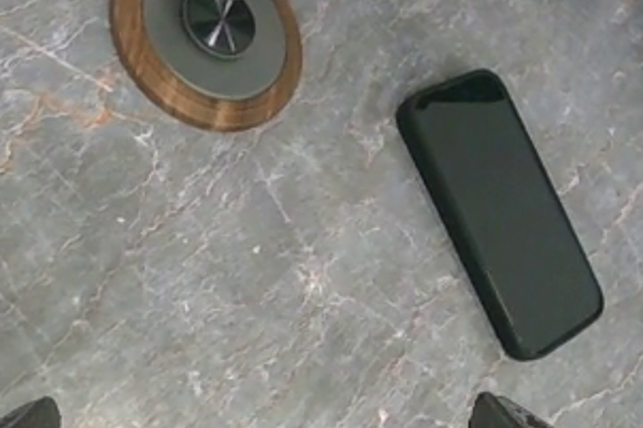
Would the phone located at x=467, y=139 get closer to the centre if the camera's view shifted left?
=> no
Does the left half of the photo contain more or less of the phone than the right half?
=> less
